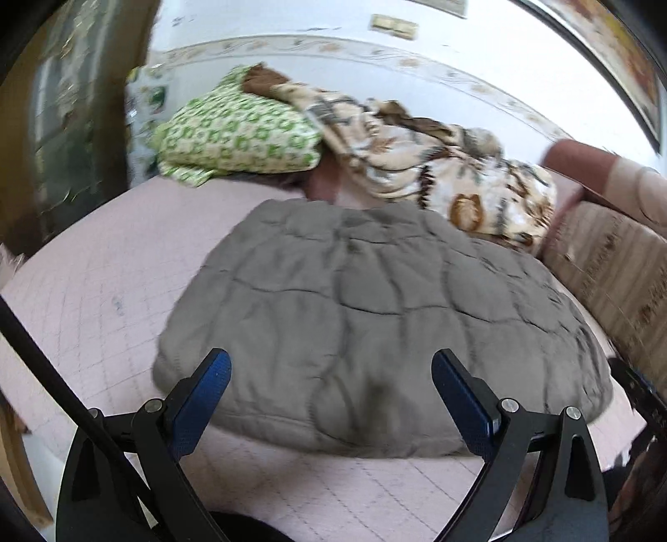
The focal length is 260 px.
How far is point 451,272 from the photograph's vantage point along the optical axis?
214mm

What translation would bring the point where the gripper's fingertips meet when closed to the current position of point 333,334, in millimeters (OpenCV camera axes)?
(1, 3, 39)

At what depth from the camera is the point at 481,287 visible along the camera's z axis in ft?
0.68

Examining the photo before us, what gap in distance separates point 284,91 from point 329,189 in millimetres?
318

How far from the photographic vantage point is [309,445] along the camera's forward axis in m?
0.14

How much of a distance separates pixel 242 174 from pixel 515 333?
0.76 metres

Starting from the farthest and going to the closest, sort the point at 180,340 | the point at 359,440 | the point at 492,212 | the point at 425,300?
the point at 492,212 > the point at 425,300 > the point at 180,340 > the point at 359,440

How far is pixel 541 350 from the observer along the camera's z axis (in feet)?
0.56

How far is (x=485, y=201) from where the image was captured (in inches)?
24.64

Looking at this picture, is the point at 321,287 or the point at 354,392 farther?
the point at 321,287

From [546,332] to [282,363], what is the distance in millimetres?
254

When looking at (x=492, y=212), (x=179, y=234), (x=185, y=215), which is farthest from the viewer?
(x=492, y=212)

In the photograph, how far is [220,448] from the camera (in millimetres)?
154

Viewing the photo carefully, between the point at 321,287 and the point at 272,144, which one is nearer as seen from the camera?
the point at 321,287

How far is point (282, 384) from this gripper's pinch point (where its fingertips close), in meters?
0.04

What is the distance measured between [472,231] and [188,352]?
28.99 inches

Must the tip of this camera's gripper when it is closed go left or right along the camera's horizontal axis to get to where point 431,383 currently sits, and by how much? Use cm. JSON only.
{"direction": "right", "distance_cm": 6.3}

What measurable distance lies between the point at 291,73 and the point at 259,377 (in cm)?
101.6

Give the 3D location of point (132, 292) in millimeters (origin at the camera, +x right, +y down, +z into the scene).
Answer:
(-259, 18, 259)

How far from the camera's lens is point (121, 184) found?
73.6 cm

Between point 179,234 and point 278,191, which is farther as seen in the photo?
point 278,191

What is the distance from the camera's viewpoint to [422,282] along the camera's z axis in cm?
20.3

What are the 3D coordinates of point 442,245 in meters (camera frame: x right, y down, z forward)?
(0.114, -0.034, 0.246)

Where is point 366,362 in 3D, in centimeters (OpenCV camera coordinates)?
(2.1, 5.3, 15.4)

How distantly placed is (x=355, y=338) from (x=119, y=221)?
55.3cm

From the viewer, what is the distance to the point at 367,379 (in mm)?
147

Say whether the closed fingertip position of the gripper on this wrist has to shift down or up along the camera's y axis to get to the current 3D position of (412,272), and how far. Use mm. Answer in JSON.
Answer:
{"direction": "up", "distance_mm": 40}
